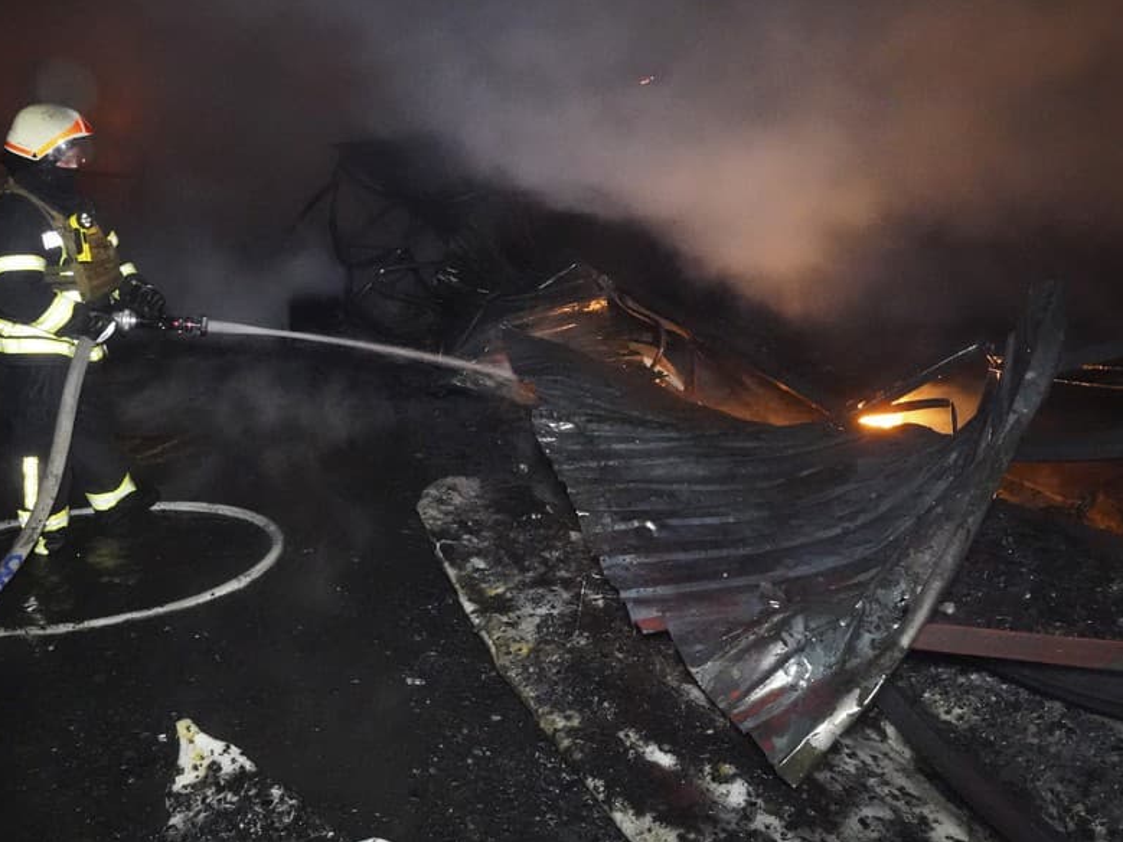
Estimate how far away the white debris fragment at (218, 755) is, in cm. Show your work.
Edge pixels: (176, 767), (256, 767)
Actual size: about 26.6 cm
Size in pixels = 256 - 176 = 80 px
Focal length: about 820 px
Distance from the camera = focal length * actual size / size in pixels = 820 * 26.6 / 80 = 272.6 cm
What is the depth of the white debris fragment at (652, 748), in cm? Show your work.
Edge pixels: (620, 732), (678, 769)
Actual size: about 22.8 cm
Size in pixels = sqrt((678 - 620)^2 + (769 - 732)^2) = 69 px
Distance from the camera = focal length * actual size / size in pixels = 820 * 22.8 / 69 = 271.0 cm
